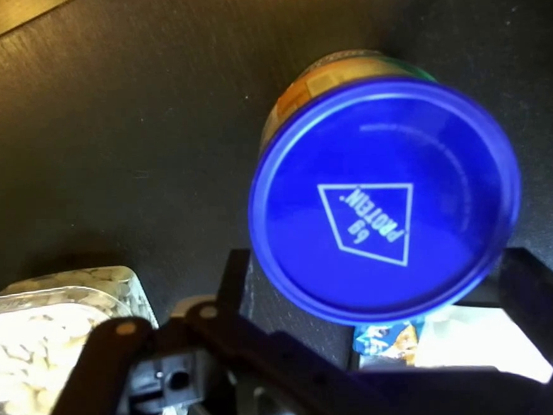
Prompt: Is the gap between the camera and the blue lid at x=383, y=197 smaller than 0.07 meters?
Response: no

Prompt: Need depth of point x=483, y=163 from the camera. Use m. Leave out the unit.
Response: 0.142

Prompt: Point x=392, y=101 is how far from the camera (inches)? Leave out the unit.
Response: 5.4

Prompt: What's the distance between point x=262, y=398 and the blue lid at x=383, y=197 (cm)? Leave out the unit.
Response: 7.9

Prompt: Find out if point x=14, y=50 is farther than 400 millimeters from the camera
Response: no

